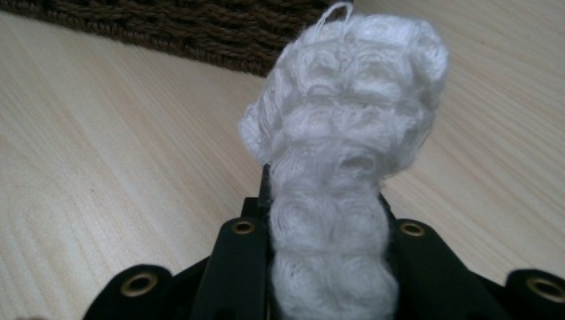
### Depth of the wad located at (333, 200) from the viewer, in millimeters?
67 mm, roughly.

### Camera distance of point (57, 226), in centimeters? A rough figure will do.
Roughly 13 cm from the viewpoint.

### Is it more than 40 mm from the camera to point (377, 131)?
yes

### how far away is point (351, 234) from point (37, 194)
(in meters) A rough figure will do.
Roughly 0.15 m in a straight line.

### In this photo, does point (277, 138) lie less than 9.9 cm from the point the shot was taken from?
yes

